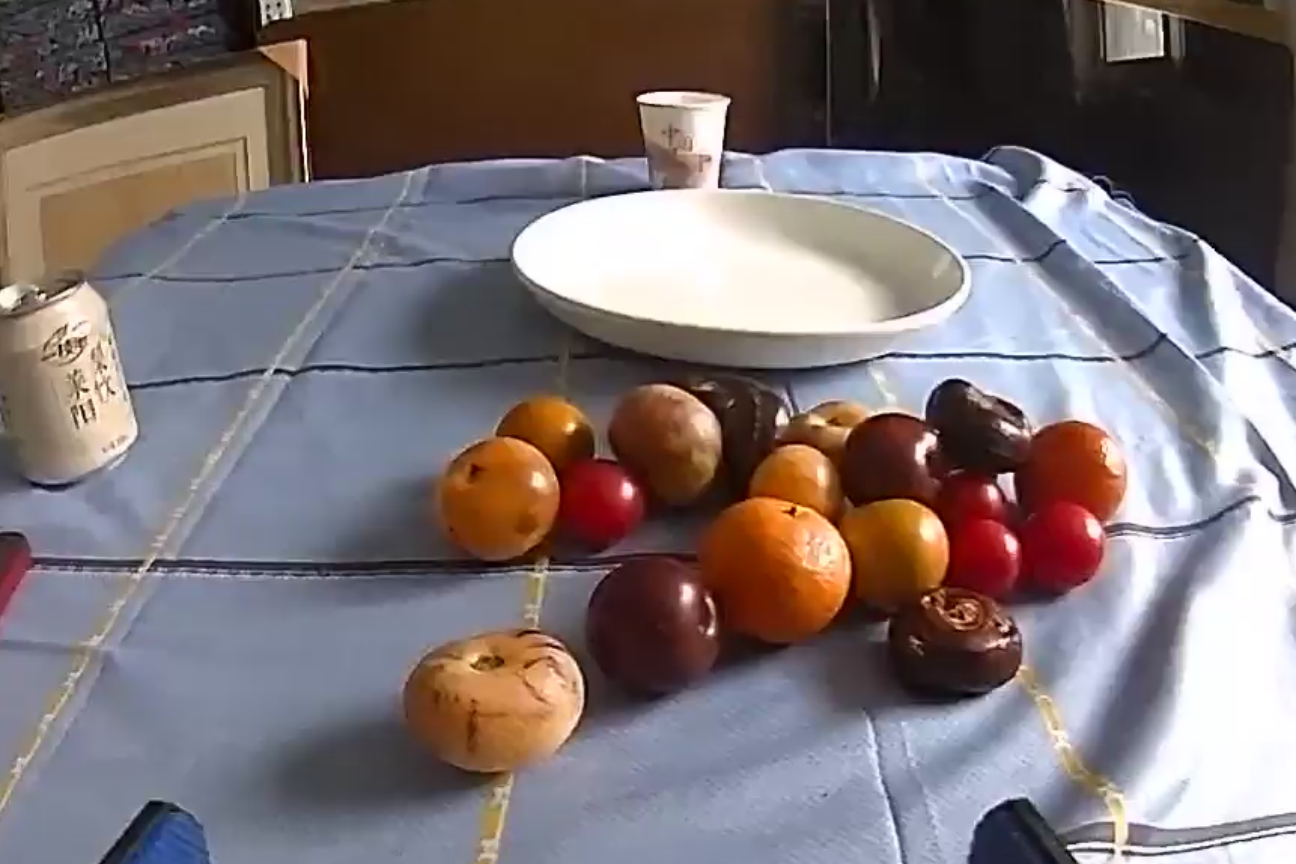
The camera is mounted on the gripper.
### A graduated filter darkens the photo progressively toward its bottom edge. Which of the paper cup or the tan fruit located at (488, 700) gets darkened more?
the tan fruit

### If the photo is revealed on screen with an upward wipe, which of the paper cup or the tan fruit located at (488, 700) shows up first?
the tan fruit

